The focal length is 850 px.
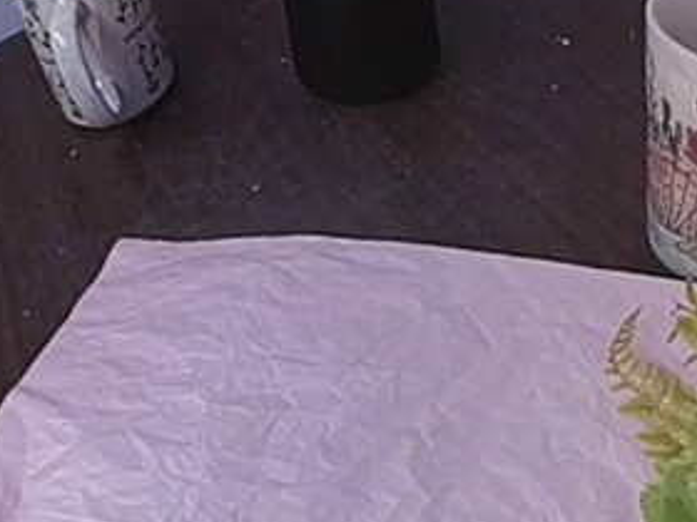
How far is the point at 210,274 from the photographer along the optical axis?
453 millimetres

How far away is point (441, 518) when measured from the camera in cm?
33.7

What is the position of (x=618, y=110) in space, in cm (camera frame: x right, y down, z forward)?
(16.5, -9.6, 50.2)

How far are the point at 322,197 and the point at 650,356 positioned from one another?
0.691ft

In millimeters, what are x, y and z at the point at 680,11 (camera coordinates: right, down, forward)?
(145, -116, 350)

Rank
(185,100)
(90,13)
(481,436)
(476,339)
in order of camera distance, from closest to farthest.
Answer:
(481,436) < (476,339) < (90,13) < (185,100)

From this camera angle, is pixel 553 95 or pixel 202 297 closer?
pixel 202 297

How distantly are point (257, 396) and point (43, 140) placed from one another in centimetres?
30.9

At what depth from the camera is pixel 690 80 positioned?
0.316 meters

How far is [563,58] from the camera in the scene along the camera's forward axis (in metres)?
0.549

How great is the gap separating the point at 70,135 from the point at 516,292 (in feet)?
1.152

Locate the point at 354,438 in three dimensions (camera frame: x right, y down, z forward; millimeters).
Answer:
(2, 79, 369)

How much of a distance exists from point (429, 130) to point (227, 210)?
0.431 ft

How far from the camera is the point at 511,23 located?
1.931 ft

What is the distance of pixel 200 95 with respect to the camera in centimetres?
58.9

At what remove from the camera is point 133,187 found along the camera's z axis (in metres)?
0.531

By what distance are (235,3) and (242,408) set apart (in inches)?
15.91

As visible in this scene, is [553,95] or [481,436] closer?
[481,436]

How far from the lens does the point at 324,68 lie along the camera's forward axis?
1.737 feet

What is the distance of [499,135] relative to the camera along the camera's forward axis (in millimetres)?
503

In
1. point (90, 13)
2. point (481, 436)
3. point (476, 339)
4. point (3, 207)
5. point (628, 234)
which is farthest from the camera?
point (3, 207)

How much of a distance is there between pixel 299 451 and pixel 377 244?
0.408 feet

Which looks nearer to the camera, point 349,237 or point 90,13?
point 349,237
